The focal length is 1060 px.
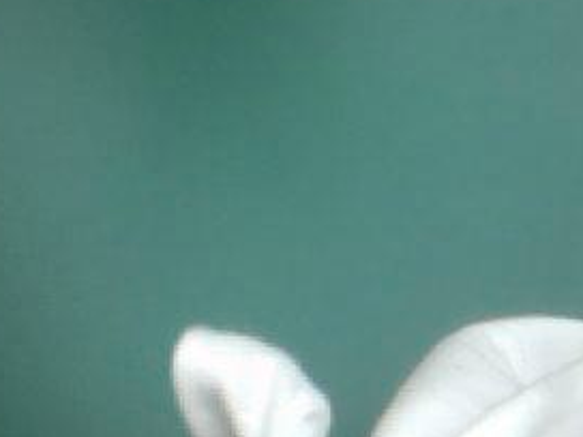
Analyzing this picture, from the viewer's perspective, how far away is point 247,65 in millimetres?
312

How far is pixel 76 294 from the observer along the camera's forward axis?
278mm

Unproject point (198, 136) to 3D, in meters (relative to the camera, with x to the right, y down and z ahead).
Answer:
(-0.026, -0.023, 0.301)

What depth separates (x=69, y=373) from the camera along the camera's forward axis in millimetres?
269

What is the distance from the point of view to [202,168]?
297mm

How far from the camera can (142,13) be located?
1.041ft

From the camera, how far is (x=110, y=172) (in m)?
0.294

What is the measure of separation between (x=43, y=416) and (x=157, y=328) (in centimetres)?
3.6

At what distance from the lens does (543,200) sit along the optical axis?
0.986 feet

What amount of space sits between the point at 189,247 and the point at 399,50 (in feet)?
0.293

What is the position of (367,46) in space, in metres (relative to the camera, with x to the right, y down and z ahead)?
(0.023, -0.051, 0.318)

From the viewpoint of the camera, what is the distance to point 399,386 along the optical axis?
0.899 ft

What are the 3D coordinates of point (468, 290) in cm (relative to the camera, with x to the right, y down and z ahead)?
(4.8, 2.0, 28.7)

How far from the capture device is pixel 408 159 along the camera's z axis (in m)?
0.303

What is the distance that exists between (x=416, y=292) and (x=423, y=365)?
0.021 meters
